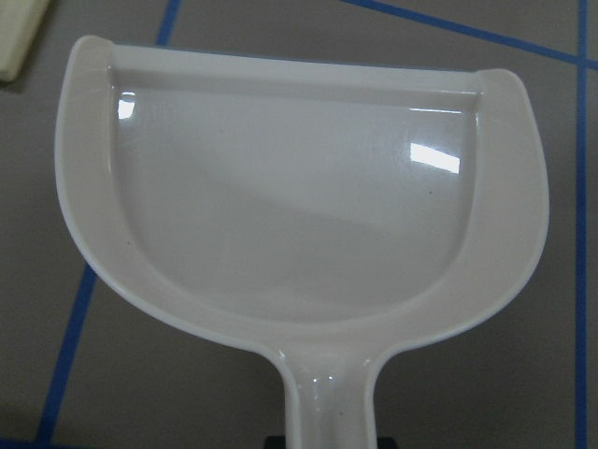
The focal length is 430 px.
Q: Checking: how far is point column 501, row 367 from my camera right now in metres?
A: 0.350
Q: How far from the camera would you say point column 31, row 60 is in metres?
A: 0.344
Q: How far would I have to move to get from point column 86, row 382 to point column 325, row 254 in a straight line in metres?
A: 0.199
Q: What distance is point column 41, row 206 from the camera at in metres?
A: 0.320
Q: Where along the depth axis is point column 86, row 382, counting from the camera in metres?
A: 0.298
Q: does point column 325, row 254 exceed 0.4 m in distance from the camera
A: no
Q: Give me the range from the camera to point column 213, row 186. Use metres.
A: 0.233
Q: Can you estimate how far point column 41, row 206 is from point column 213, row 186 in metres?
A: 0.169
